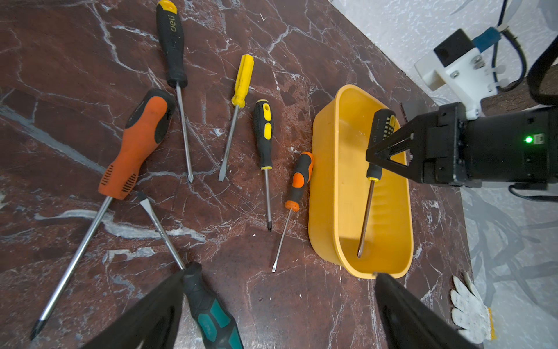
- the teal-handled screwdriver @ (x=211, y=311) left-right offset from the gripper axis: Left by 59 millimetres
- the teal-handled screwdriver @ (x=211, y=311) approach depth from the jaw tips: 41 millimetres
